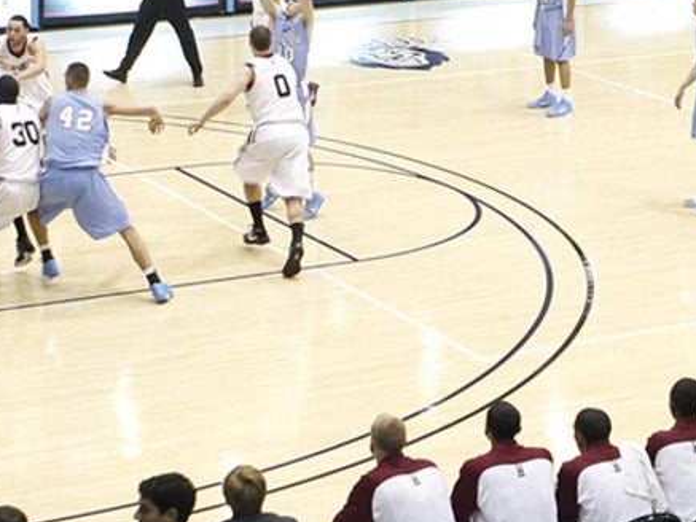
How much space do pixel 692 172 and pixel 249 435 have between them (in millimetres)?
7110

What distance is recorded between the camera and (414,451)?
44.1 ft

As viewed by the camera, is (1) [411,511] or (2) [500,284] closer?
(1) [411,511]

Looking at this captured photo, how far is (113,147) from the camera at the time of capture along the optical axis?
2089 centimetres

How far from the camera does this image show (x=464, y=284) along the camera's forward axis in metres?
16.7

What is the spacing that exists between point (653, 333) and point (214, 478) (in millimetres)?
3556

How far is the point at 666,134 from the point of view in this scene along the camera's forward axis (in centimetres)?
2124

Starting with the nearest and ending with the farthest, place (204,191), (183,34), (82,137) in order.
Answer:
(82,137) → (204,191) → (183,34)

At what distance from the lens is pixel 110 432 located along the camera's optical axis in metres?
13.8

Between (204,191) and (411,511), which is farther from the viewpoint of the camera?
(204,191)

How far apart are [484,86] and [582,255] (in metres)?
6.39

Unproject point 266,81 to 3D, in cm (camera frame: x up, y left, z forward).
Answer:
(119, 53, 1669)

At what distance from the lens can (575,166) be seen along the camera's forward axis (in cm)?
2008

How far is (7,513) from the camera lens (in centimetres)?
869

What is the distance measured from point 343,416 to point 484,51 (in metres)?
11.8

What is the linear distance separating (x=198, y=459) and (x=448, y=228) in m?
5.19

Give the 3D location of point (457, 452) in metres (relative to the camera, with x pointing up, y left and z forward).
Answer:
(-1.03, -0.59, 13.41)

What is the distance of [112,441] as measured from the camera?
1367cm

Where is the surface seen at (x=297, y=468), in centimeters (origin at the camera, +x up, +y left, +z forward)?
(-109, 26, 1319)

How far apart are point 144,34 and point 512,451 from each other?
13543 millimetres

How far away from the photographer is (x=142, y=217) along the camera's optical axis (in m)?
18.6

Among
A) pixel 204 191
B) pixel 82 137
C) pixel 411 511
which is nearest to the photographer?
pixel 411 511
